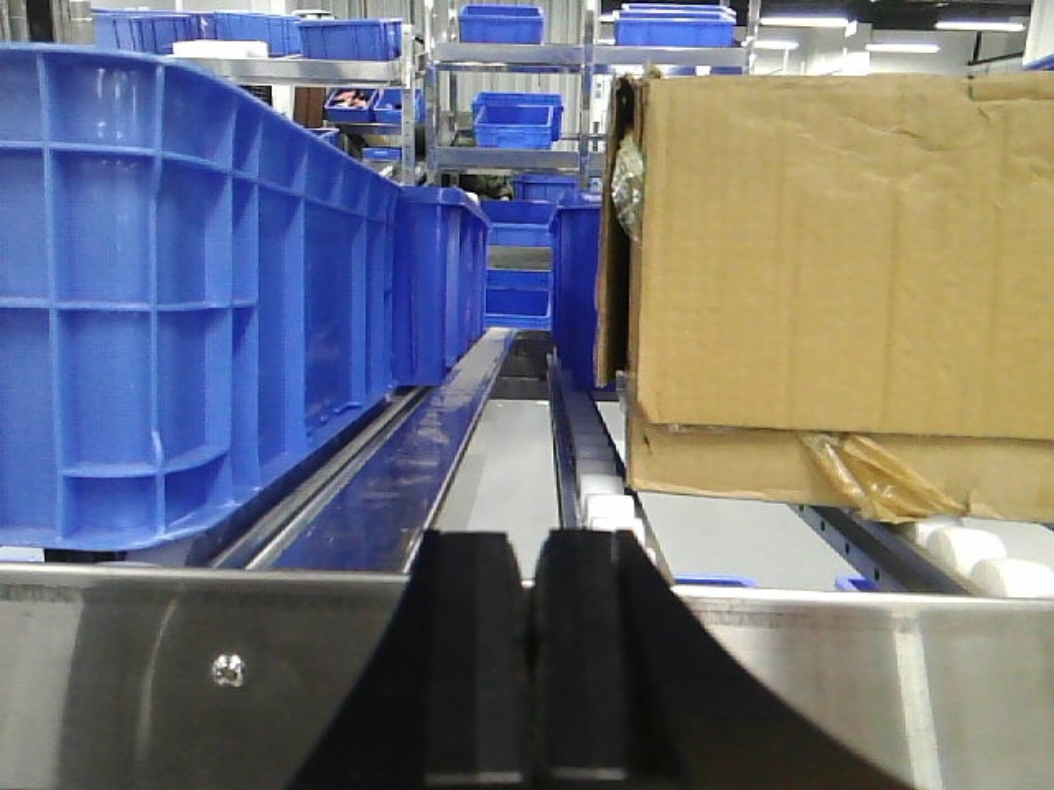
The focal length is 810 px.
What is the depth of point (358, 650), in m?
0.22
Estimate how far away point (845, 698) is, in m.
0.23
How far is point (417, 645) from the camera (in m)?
0.09
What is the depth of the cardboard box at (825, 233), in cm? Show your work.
Real span ≈ 18.9 cm
Edge pixels: (825, 78), (825, 504)
Span in the image = 504 - 78 = 426 px
Distance = focal length × real span / span in the image = 810 × 18.9 / 426 = 35.9 cm
